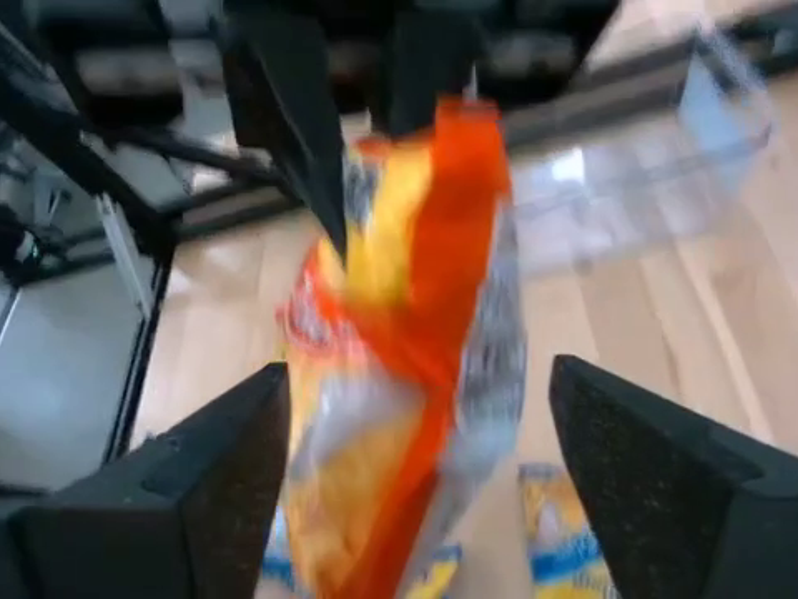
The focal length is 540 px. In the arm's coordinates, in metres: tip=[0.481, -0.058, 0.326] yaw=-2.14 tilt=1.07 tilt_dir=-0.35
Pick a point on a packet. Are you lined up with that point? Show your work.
Packet: at (403, 333)
Going straight down, the gripper lands at: (420, 390)
Offset right in the image ≈ 0.001 m
Offset up in the image ≈ 0.004 m
Image right, in the arm's axes = (cos(yaw), sin(yaw)) = (cos(-2.14), sin(-2.14)) = (-0.539, -0.842)
Image up, in the arm's axes = (-sin(yaw), cos(yaw)) = (0.842, -0.539)
Move = offset right × image right + offset up × image up = 0.001 × (-0.539, -0.842) + 0.004 × (0.842, -0.539) = (0.003, -0.003) m
Target = tip + move = (0.481, -0.058) + (0.003, -0.003) = (0.484, -0.061) m
Length of the move = √(0.003² + (-0.003)²) = 0.004 m
Lined up (within 0.02 m)? 0.004 < 0.02, so yes
